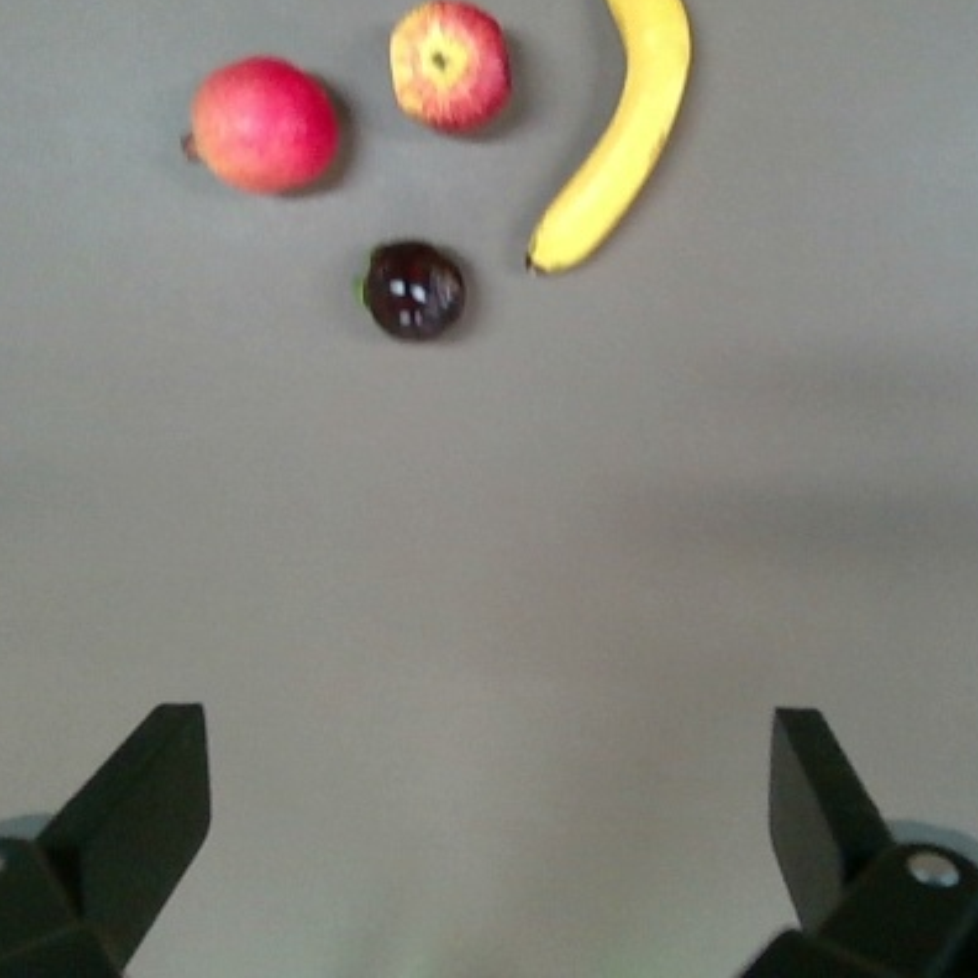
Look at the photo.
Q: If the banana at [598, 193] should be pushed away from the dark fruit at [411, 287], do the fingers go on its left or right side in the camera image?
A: left
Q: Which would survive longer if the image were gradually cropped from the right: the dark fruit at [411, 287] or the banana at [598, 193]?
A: the dark fruit
